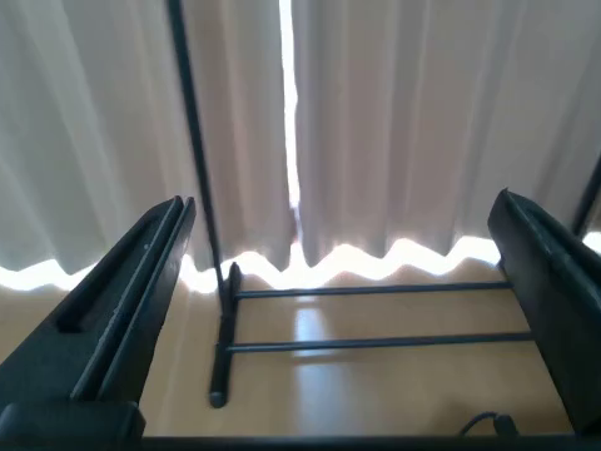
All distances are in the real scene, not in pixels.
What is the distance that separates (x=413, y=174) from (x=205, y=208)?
0.47m

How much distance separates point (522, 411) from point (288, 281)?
56.7 centimetres

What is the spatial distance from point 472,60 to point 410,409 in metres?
0.67

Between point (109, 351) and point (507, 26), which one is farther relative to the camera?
point (507, 26)

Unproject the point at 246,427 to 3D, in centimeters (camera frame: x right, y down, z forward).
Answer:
(-9.9, 37.3, 74.9)

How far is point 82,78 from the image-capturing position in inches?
29.58

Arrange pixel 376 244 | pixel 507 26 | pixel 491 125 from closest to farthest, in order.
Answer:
pixel 507 26 → pixel 491 125 → pixel 376 244

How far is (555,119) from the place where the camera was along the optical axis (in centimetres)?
83.3

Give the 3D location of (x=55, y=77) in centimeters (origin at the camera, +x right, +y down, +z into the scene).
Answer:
(-46.0, -27.9, 77.1)

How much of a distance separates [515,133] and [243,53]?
1.940ft

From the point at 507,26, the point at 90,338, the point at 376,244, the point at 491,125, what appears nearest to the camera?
the point at 90,338

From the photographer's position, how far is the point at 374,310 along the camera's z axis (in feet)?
3.10

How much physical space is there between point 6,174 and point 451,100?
950mm

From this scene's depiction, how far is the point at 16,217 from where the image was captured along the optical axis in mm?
973

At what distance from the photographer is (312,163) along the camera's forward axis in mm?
875

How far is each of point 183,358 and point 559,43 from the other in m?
0.97

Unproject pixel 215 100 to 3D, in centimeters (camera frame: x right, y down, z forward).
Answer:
(-16.6, -24.8, 81.0)

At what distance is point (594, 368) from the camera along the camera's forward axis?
0.12m

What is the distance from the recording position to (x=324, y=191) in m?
0.93

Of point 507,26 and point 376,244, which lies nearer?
point 507,26

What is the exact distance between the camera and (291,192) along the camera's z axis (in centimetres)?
92.0

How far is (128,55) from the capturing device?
0.75m
